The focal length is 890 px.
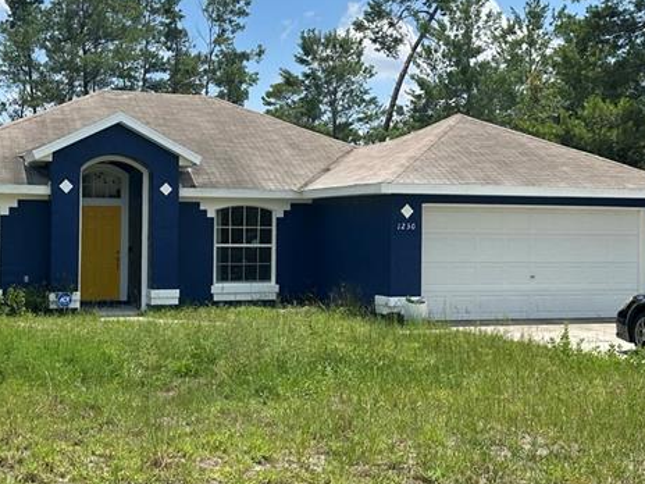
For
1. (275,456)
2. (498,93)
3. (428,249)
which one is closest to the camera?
(275,456)

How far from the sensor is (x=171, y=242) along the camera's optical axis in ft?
58.3

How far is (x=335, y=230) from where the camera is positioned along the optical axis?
1868 cm

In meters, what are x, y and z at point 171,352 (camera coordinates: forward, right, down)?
(10.35, -1.76, 1.28)

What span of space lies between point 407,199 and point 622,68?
400 inches

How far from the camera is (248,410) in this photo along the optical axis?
308 inches

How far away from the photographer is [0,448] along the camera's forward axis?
20.8 feet

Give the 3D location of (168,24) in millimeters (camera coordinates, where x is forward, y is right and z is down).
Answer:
(41230, -7215, -10218)

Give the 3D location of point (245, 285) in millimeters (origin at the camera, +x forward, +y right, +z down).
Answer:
(18862, -1645, 920)

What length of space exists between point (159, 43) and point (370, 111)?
33.9ft

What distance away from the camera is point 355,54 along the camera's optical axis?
41.2 metres

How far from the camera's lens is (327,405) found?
315 inches

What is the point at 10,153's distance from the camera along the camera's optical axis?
17850 mm

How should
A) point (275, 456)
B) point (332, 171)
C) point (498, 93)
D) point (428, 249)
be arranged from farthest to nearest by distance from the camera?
point (498, 93) → point (332, 171) → point (428, 249) → point (275, 456)

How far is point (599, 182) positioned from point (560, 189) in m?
1.14

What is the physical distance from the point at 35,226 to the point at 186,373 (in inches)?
356

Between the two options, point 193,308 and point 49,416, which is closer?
point 49,416

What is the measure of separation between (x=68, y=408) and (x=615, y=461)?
4477 mm

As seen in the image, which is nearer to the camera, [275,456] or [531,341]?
[275,456]

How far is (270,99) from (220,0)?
5170 mm

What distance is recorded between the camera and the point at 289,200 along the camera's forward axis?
62.8ft

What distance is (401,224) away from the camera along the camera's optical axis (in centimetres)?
1644

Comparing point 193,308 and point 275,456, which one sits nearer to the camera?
point 275,456
